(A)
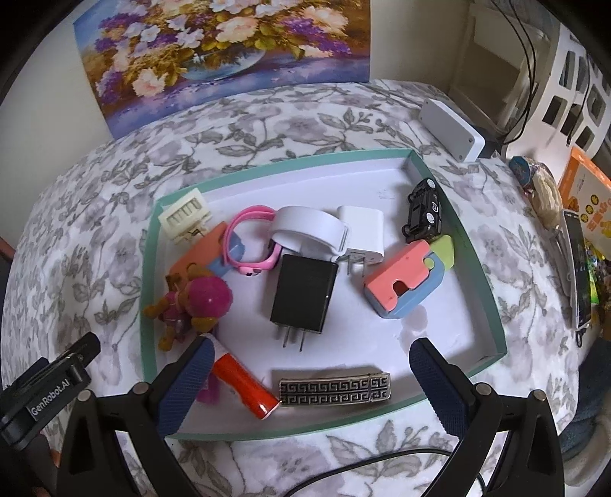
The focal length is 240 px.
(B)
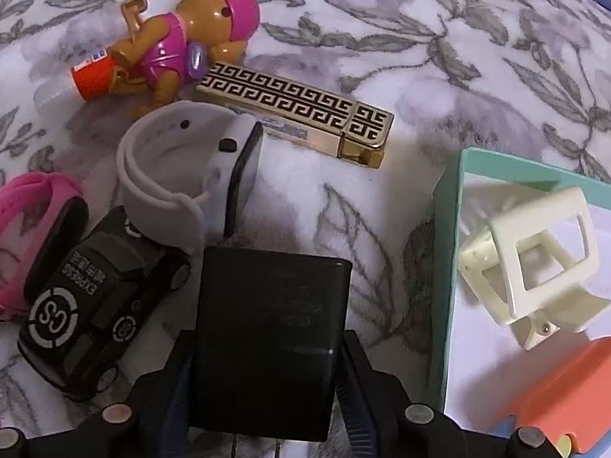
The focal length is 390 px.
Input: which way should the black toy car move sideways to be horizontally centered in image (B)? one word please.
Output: right
